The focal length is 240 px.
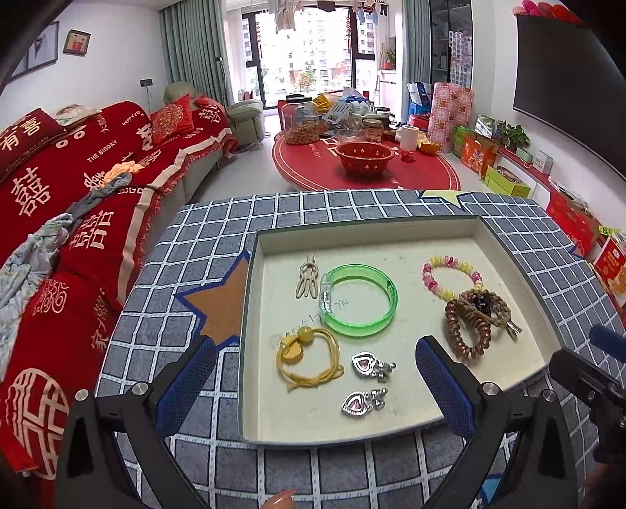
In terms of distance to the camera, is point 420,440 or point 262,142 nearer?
point 420,440

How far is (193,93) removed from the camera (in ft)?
6.032

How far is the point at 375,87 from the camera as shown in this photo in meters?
3.350

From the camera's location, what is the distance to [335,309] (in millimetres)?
218

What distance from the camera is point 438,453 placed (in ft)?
0.397

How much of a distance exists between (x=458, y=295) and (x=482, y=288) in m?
0.036

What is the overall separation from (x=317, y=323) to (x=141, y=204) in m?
0.944

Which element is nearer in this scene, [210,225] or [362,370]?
[362,370]

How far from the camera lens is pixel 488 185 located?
150.0cm

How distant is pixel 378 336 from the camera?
0.638 ft

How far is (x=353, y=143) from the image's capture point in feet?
2.337

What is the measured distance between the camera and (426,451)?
125mm

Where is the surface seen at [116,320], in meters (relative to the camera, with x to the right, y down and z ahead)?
(-0.649, 0.169, 0.577)

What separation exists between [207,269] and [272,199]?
0.162m

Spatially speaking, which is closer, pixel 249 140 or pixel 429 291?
pixel 429 291

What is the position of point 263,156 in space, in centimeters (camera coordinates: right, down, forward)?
(-49.0, -103.9, 203.8)

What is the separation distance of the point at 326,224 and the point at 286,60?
4520 millimetres

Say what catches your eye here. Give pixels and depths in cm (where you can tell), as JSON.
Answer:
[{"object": "grey checked tablecloth", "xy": [164, 282], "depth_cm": 26.1}, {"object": "pink-and-yellow bead bracelet", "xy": [452, 276]}, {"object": "yellow hair tie", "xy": [307, 360]}, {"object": "tray", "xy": [250, 313], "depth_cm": 19.7}, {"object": "beige hair clip", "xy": [307, 276], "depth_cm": 24.4}, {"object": "green bangle", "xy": [358, 299]}]
